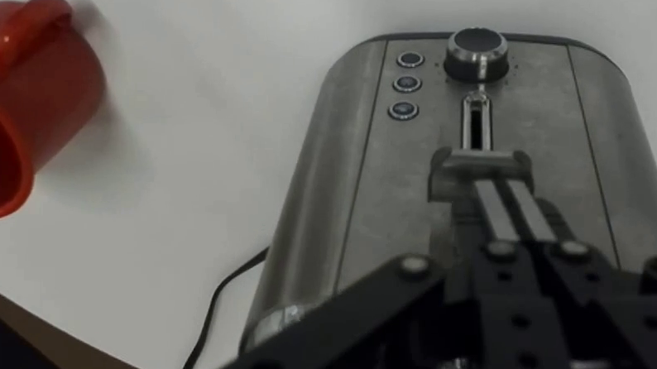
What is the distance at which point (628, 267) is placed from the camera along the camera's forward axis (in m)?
0.170

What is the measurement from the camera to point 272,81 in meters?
0.333

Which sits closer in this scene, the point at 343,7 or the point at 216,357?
the point at 343,7

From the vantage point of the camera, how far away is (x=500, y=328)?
95 mm

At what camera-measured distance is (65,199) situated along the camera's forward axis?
0.425m

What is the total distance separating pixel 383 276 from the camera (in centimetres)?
11.7

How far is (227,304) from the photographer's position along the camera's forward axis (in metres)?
0.448

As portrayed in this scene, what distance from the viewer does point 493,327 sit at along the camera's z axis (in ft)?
0.316

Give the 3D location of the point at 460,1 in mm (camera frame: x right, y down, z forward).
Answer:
(63, -88, 282)

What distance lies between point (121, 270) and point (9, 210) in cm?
14.8

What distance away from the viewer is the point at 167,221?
1.364 feet

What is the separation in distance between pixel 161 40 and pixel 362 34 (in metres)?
0.110

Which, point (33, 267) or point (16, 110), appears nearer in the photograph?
point (16, 110)

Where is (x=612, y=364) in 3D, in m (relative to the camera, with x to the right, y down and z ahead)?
(0.047, 0.030, 0.097)

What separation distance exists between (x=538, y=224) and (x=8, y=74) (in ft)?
0.832

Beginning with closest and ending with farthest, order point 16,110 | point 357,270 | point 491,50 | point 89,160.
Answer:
1. point 357,270
2. point 491,50
3. point 16,110
4. point 89,160

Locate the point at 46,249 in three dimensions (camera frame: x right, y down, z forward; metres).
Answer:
(-0.200, 0.046, 0.460)

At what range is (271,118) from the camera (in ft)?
1.141

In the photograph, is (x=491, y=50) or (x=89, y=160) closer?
(x=491, y=50)

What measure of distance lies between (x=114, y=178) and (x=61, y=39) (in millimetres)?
104

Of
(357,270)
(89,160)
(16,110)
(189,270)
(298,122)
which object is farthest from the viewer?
(189,270)

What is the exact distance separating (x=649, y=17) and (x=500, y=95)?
0.096 metres

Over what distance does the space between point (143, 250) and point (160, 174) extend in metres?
0.073
